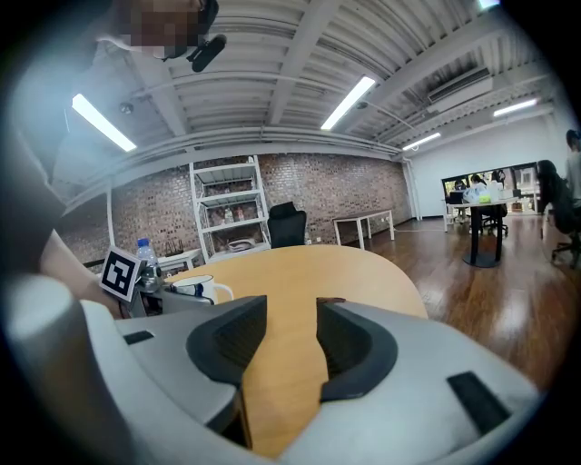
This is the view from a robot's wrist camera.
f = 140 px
cup visible - Yes.
